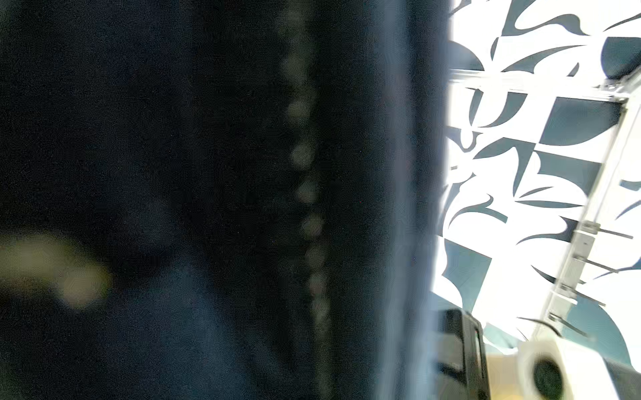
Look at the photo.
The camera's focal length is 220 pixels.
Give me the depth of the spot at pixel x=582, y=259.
approx. 55.0 cm
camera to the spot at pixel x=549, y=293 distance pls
approx. 58.7 cm
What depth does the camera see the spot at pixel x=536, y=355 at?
approx. 12.1 cm
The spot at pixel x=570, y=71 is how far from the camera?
approx. 57.5 cm
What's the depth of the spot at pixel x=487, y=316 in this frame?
approx. 64.5 cm
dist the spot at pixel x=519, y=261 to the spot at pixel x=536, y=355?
approx. 66.3 cm
